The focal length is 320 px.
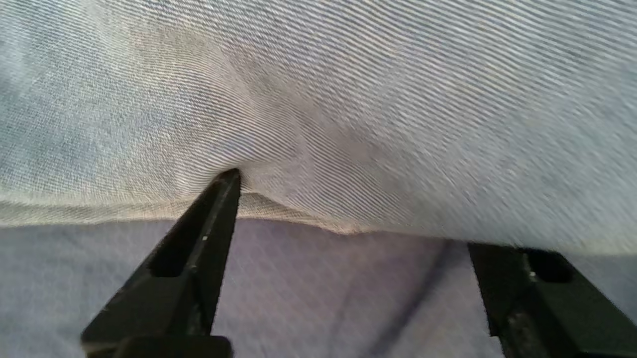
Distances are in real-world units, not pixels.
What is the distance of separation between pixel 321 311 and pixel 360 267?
0.03m

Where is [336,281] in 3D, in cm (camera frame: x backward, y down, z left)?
(-12.5, 4.1, -0.6)

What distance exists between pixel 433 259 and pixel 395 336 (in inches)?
1.36

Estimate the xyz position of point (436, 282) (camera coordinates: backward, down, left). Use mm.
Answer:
(-113, 37, -42)

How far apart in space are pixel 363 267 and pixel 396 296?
0.02 m

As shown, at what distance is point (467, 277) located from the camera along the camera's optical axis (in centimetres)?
11.0

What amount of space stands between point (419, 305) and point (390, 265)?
0.02 meters

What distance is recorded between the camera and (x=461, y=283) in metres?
0.11

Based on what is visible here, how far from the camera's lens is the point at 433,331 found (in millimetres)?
117

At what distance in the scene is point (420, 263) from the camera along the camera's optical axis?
11.5 cm

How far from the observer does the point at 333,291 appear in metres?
0.13

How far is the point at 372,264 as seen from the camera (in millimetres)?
120

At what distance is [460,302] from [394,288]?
0.02 m

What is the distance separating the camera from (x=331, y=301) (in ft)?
0.41

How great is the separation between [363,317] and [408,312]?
1.8cm

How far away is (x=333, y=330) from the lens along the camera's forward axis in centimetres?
12.8

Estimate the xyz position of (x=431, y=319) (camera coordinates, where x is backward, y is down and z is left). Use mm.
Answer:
(-116, 52, -41)

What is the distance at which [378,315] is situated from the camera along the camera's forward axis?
0.12 meters
